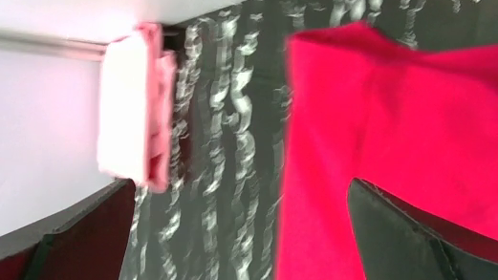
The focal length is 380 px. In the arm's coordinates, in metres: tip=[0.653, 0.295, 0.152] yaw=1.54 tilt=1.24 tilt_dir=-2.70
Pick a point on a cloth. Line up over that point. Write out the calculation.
Cloth: at (443, 129)
Where the gripper would land: (418, 185)
Gap right in the image ≈ 0.019 m
Gap up in the image ≈ 0.033 m
Image right, in the arm's axes = (cos(yaw), sin(yaw)) = (cos(1.54), sin(1.54)) = (0.031, 1.000)
Image up, in the arm's axes = (-sin(yaw), cos(yaw)) = (-1.000, 0.031)
Move = gap right · image right + gap up · image up = 0.019 · (0.031, 1.000) + 0.033 · (-1.000, 0.031) = (-0.032, 0.020) m
Target = tip + move = (0.653, 0.295) + (-0.032, 0.020) = (0.621, 0.315) m
Distance to move = √((-0.032)² + 0.020²) = 0.038 m
Lined up already (within 0.02 m)? 0.038 ≥ 0.02, so no
